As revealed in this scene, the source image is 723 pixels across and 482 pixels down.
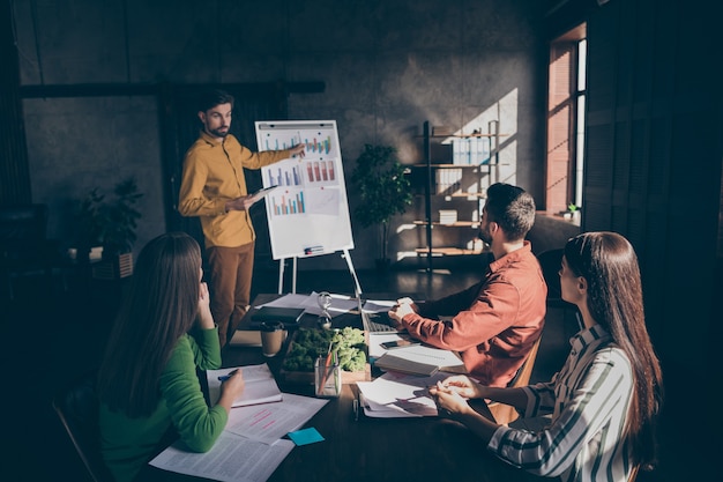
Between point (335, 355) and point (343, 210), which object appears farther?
point (343, 210)

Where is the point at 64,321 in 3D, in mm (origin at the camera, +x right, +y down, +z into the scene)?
(-2829, 769, 5352)

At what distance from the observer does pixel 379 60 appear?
7.13m

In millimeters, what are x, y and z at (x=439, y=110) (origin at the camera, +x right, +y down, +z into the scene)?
(998, -1671, 7203)

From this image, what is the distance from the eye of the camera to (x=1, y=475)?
2689 mm

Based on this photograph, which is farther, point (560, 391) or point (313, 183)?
point (313, 183)

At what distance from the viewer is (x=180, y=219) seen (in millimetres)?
7266

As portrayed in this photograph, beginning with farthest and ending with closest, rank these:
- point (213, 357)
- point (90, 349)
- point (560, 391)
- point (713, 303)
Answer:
point (90, 349) > point (713, 303) > point (213, 357) > point (560, 391)

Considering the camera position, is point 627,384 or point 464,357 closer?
point 627,384

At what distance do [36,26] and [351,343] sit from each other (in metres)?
7.13

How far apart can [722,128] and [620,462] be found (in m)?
2.47

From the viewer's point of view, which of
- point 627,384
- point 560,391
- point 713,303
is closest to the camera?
point 627,384

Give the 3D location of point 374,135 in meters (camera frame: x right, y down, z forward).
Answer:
(0.17, -1.35, 7.25)

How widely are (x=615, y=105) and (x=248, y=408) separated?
375cm

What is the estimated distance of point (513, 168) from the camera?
7.29 meters

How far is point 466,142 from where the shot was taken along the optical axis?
6996mm

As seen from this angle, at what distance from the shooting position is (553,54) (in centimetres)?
690

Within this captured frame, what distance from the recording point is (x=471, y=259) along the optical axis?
743cm

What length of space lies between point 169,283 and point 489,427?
923 mm

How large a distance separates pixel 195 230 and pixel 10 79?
9.52ft

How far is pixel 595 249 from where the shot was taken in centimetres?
141

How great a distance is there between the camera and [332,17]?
707 centimetres

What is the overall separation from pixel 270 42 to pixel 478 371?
5.96 meters
